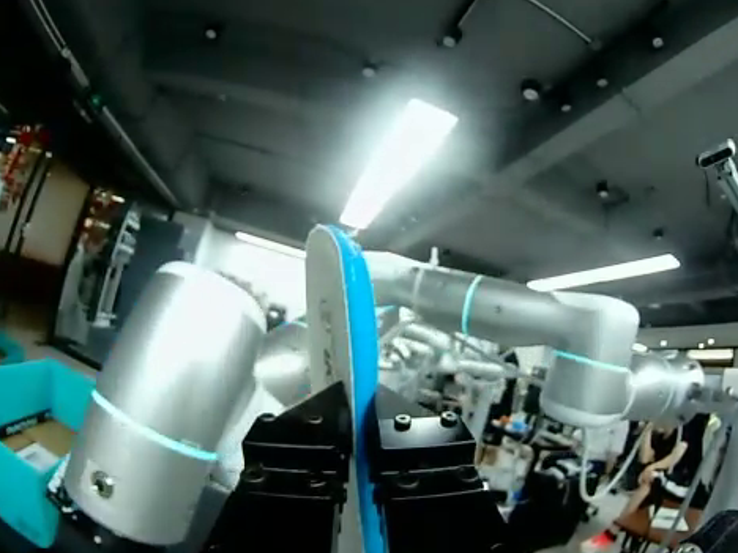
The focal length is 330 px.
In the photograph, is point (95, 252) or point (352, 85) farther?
point (95, 252)

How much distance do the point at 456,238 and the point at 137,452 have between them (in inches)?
158.54

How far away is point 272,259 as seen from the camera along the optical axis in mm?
4648

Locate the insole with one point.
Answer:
[346,337]

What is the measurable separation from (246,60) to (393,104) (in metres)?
1.194

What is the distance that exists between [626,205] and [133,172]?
576.2 cm

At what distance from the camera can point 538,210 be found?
2.726m

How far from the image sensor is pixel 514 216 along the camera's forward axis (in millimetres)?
3126

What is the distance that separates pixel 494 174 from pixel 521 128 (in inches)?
17.18

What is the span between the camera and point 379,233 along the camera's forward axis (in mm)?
4362

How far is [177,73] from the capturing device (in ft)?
7.183

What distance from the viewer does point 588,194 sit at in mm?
2508

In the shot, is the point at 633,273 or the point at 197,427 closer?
the point at 197,427

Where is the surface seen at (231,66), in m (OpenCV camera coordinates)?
(-1.088, -1.665, 2.106)

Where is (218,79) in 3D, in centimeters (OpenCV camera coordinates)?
(-126.3, -166.3, 225.3)

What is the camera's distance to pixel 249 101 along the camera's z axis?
2.464 meters

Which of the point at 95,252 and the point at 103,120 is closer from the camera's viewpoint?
the point at 103,120

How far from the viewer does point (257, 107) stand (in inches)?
99.62
